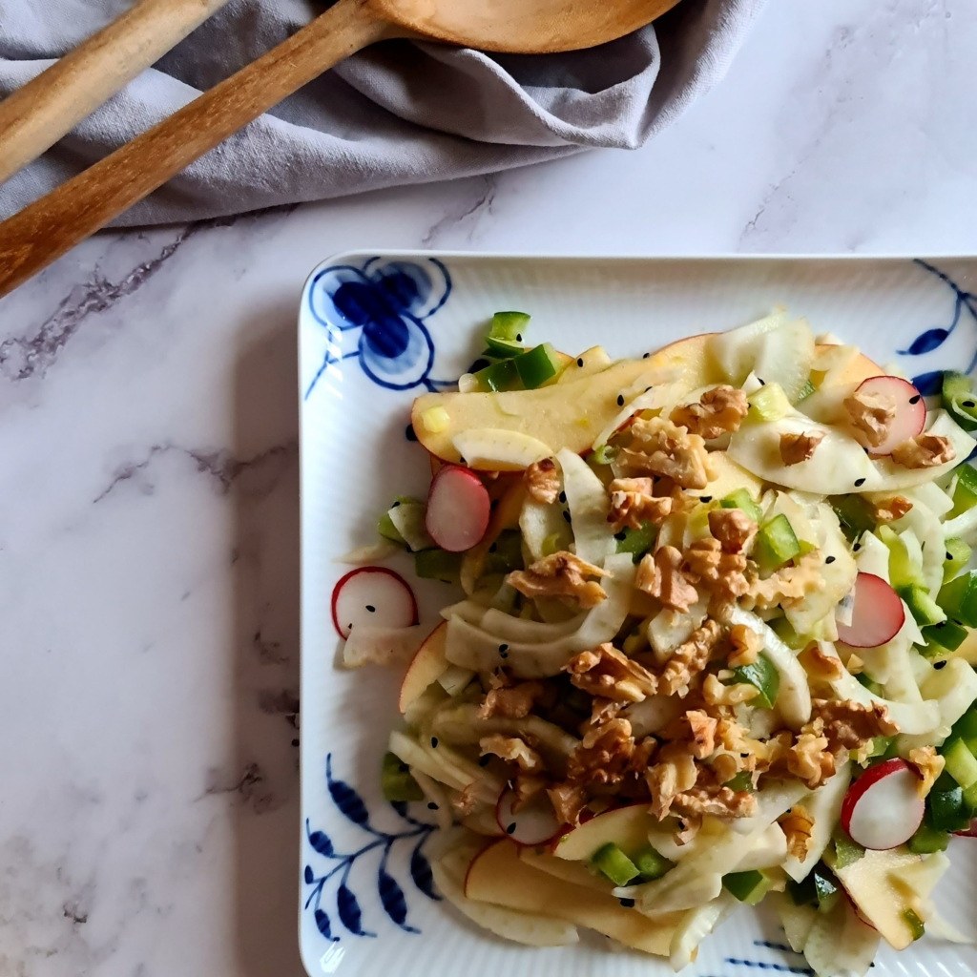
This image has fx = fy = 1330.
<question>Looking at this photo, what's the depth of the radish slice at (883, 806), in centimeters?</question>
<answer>Maybe 39.3 centimeters.</answer>
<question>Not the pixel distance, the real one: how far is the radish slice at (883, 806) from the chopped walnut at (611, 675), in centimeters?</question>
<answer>Roughly 9.5 centimeters in a straight line.</answer>
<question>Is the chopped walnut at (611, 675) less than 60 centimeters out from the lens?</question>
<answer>yes</answer>
